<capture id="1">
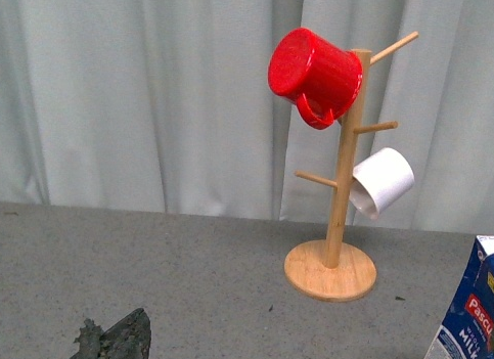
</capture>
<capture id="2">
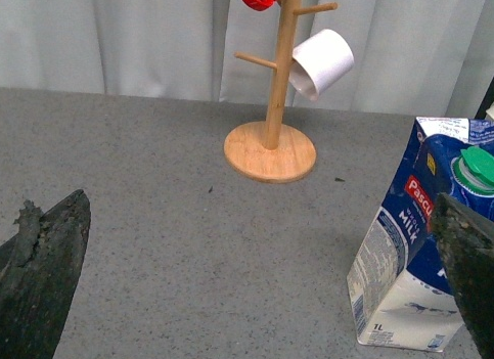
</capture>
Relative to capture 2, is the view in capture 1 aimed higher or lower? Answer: Higher
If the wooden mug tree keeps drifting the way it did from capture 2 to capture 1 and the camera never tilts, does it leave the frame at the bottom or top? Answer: Bottom
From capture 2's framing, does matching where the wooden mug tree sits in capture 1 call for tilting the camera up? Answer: Yes
